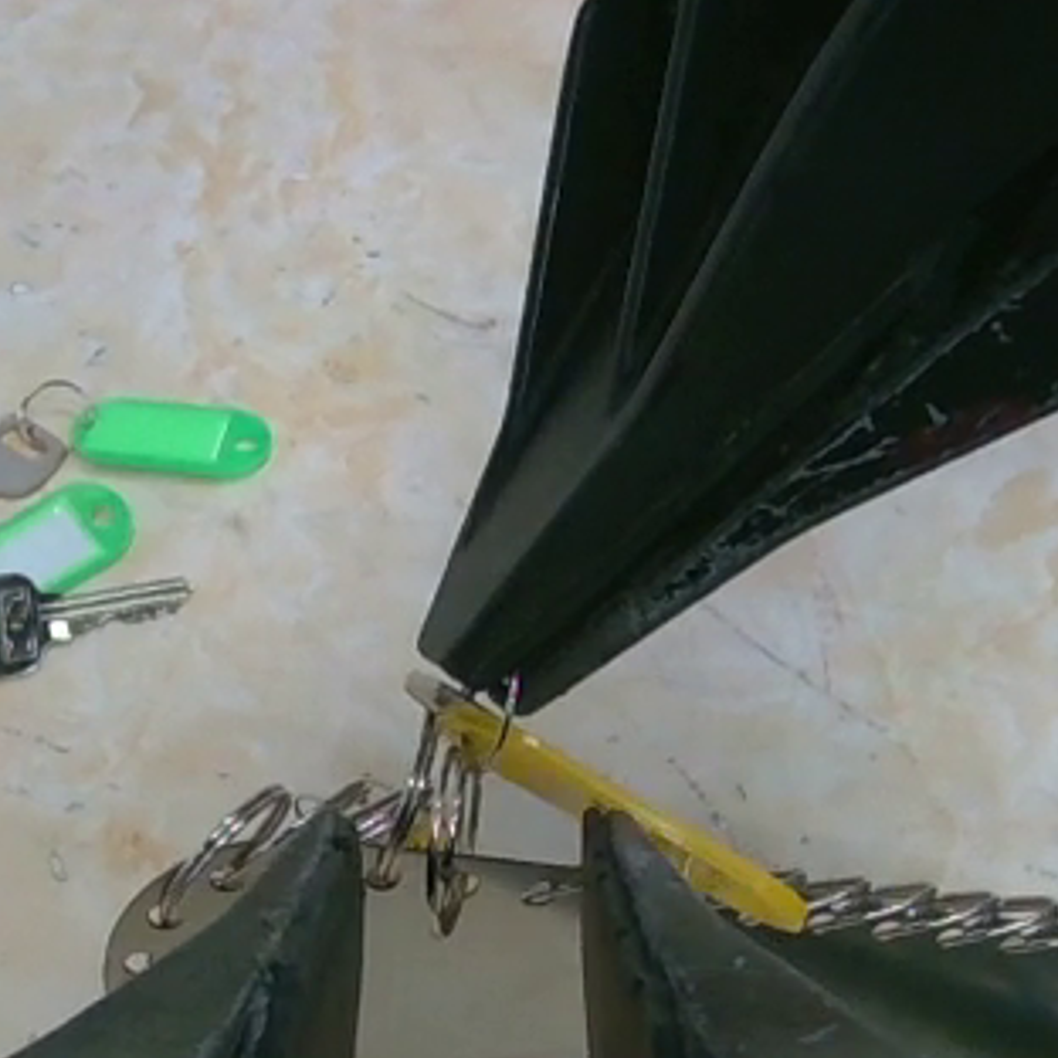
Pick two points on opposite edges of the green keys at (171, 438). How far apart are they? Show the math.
True size ≈ 4.9 cm
Endpoints: (69, 429), (272, 448)
Apparent size = √((272 - 69)² + (448 - 429)²) = 204 px
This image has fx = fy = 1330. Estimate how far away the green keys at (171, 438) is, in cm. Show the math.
Depth = focal length · true size / apparent size = 1330 · 4.9 / 204 = 31.9 cm
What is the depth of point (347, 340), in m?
0.340
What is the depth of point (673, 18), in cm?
13.8
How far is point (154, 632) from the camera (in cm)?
29.3
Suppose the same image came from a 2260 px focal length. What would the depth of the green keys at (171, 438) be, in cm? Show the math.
Depth = focal length · true size / apparent size = 2260 · 4.9 / 204 = 54.3 cm
